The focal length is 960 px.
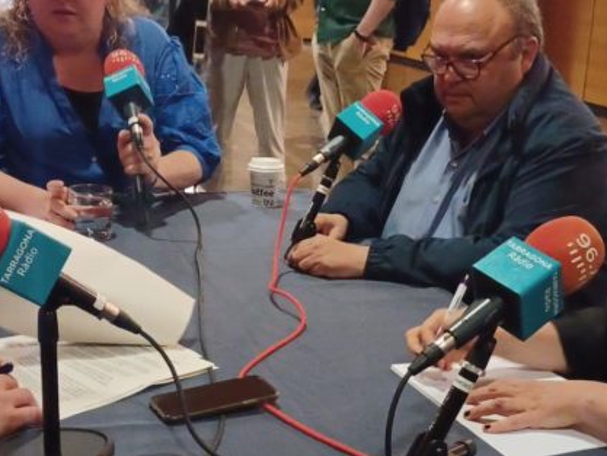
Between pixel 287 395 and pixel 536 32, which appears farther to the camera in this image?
pixel 536 32

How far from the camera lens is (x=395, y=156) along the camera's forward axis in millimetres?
2339

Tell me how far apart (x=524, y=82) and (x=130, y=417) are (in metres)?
1.19

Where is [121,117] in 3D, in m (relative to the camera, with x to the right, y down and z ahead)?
(-0.41, -0.25, 2.23)

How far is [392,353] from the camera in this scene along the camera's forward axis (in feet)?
5.13

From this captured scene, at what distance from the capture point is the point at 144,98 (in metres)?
2.15

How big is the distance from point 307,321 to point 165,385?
355 millimetres

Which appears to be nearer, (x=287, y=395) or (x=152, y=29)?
(x=287, y=395)

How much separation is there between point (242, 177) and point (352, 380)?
3.65 metres

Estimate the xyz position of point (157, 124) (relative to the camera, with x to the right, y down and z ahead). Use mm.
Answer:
(-366, -259, 2459)

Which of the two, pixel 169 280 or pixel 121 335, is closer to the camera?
pixel 121 335

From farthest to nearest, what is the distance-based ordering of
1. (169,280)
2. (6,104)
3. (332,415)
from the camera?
(6,104)
(169,280)
(332,415)

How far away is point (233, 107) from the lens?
448 centimetres

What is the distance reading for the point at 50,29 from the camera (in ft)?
7.39

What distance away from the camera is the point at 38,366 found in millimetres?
1435

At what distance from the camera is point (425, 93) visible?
7.42ft

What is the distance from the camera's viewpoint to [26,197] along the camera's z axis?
2.10 meters

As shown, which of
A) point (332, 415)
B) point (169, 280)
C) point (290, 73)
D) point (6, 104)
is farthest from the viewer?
point (290, 73)

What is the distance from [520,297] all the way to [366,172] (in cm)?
138

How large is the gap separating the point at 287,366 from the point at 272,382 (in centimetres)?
6

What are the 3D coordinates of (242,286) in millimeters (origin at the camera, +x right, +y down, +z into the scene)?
(-117, 113, 1847)

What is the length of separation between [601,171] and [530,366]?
24.1 inches

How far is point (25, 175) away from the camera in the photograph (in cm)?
232
